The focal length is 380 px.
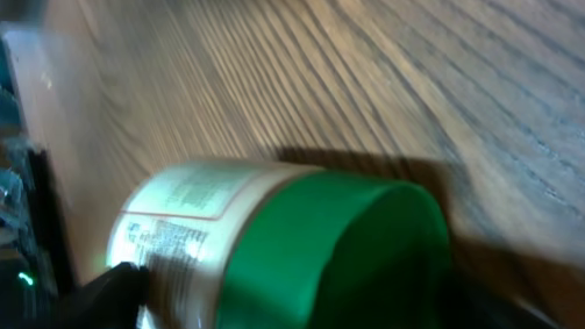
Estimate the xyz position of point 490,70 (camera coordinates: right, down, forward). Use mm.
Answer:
(53, -25, 99)

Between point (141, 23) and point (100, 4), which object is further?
point (100, 4)

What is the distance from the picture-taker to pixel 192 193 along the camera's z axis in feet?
0.34

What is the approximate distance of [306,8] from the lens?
0.467 ft

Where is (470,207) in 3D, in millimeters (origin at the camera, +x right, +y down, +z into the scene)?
(50, 12, 105)

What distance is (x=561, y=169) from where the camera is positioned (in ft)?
0.29

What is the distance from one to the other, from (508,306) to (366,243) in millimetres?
28

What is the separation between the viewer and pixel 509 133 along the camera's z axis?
3.82 inches

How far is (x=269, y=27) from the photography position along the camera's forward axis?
157 millimetres

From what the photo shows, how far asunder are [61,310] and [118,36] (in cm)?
24.6

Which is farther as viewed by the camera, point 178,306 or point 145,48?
point 145,48

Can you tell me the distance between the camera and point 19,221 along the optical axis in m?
0.39

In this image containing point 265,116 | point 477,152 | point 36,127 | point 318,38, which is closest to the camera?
point 477,152

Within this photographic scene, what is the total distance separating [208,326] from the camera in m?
0.08

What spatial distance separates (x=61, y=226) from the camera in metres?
0.40

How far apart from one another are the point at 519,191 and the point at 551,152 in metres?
0.01

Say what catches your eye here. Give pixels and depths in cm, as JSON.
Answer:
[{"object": "green lid", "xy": [326, 257], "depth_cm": 7.4}]
